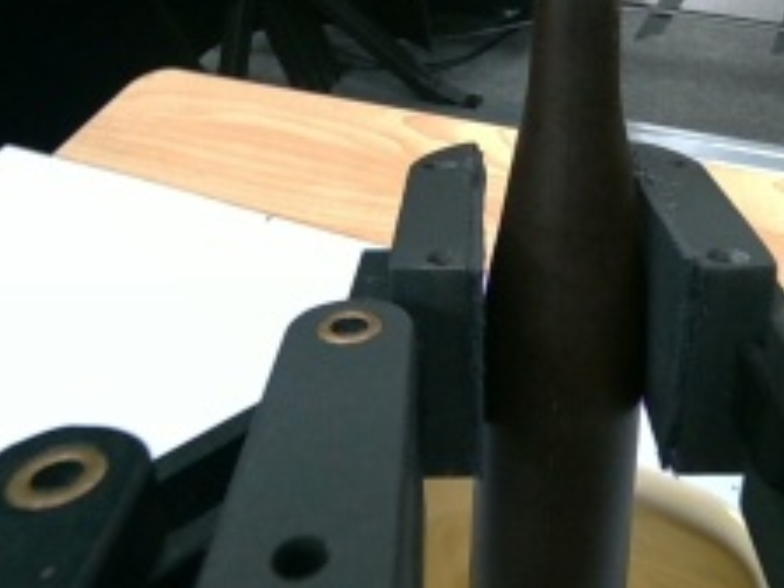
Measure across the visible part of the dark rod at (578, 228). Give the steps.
Physical size ≈ 1.6 cm
Edges: (501, 224), (634, 232)
Apparent size = √((634 - 501)² + (232 - 224)²) = 133 px
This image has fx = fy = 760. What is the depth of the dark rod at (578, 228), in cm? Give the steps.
Distance = focal length × physical size / apparent size = 760 × 1.6 / 133 = 9.1 cm
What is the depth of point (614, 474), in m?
0.091
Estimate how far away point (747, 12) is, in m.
1.499
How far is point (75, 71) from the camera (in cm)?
107.1
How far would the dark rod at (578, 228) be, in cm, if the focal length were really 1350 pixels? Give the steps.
Distance = focal length × physical size / apparent size = 1350 × 1.6 / 133 = 16.2 cm
